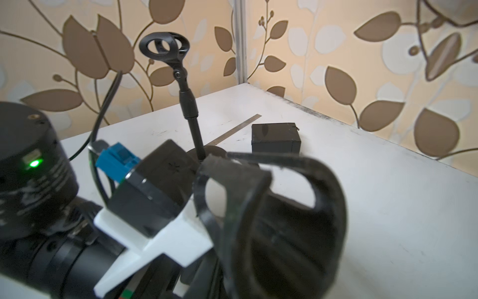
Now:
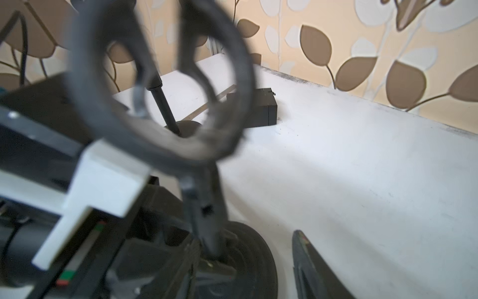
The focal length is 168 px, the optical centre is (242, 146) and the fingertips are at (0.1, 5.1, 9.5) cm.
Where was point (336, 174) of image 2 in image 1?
[361, 221]
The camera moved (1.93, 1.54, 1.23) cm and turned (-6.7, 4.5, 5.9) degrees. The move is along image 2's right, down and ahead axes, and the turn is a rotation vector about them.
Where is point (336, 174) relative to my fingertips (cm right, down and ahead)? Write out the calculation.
In image 1: (361, 221)
Lens distortion: small, but non-square pixels can throw off triangulation
Depth by eye ≈ 26.5 cm
Right of the camera ≈ 14.9 cm
Down from the camera ≈ 4.2 cm
Offset = (right, down, depth) - fingertips = (14.9, 4.2, 26.5) - (0.1, 5.1, 9.5) = (14.8, -0.9, 17.0) cm
If I closed now, would that point be between the fingertips? no
